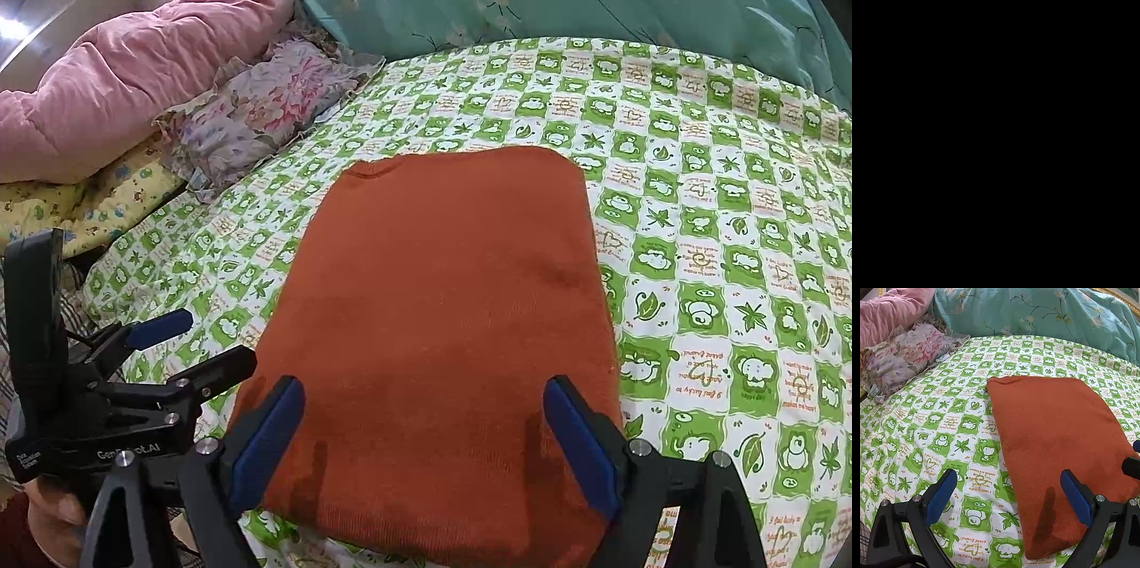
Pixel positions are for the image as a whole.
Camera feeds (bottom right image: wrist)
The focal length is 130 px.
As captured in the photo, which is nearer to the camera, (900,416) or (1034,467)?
(1034,467)

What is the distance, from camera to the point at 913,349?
0.336 m

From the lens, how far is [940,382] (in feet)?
1.101

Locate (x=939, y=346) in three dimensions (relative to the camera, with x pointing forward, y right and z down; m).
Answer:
(0.405, -0.238, -0.315)

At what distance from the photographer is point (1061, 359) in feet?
1.235

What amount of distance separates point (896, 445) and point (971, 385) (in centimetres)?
22.6

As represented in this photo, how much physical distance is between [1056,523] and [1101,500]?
0.249 ft

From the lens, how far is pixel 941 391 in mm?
313

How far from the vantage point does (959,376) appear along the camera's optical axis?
0.354 m

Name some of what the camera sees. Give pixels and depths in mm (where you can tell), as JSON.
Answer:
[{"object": "rust-orange knit garment", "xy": [1054, 438], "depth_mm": 168}, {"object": "green-and-white checked bedsheet", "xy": [925, 421], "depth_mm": 244}, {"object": "floral ruffled pillow", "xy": [903, 359]}, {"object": "pink quilt", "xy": [878, 318]}, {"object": "teal flowered duvet", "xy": [1054, 320]}]

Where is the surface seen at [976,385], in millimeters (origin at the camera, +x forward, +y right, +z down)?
(317, -58, -106)

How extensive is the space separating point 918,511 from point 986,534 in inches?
4.19

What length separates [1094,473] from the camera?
5.11 inches

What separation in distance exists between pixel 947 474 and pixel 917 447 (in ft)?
0.461

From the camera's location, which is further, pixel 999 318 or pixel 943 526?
pixel 999 318

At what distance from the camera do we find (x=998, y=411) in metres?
0.214

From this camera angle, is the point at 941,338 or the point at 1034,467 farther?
the point at 941,338

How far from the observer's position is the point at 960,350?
44.4 cm
